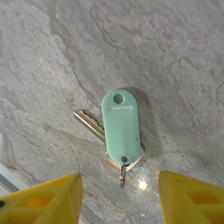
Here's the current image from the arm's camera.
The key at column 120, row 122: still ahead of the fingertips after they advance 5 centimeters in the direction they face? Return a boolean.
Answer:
false
